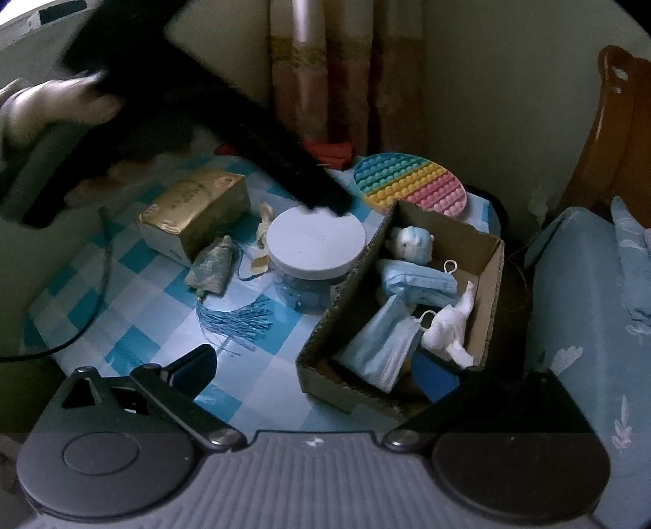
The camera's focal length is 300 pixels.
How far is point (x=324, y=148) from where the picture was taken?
Its depth is about 50.3 cm.
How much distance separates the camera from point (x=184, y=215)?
The depth is 32.6 cm.
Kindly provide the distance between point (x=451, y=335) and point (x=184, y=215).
31.2 cm
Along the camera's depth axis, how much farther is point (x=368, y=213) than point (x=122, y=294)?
It's 9.7 cm deeper.
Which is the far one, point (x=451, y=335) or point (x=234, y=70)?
Looks like point (x=234, y=70).
